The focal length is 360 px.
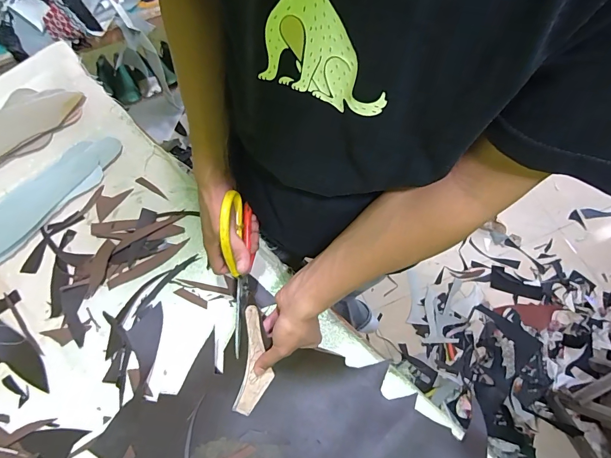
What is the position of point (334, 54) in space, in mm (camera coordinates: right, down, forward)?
(20, -121, 252)

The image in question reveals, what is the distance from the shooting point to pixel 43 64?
0.735 meters

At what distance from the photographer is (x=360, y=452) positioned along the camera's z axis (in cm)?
48.2

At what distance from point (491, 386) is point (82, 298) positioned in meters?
1.152

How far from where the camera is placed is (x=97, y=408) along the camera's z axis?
50.5 cm

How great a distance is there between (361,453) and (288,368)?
0.144 m

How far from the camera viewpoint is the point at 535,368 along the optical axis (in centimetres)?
114.3

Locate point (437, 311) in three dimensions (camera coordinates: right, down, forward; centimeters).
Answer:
(44.6, 28.0, 122.9)

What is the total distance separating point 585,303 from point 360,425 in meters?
1.118

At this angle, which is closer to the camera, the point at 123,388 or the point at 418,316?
the point at 123,388

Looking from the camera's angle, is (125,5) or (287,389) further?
(125,5)

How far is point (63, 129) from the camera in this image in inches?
26.99

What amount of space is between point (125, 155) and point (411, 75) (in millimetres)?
592

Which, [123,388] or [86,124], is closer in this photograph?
[123,388]

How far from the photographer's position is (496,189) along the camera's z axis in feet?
0.958

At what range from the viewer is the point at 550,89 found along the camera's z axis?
0.702 feet

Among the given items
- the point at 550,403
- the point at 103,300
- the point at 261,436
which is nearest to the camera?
the point at 261,436

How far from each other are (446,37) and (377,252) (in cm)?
21.3

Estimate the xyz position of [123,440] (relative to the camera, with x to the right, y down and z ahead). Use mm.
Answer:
(-244, 284, 487)

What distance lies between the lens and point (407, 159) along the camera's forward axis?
296 millimetres

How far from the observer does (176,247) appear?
60.0cm

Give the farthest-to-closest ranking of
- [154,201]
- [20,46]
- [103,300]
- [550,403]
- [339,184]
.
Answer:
[550,403] > [20,46] > [154,201] > [103,300] > [339,184]

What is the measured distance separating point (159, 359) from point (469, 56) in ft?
1.758
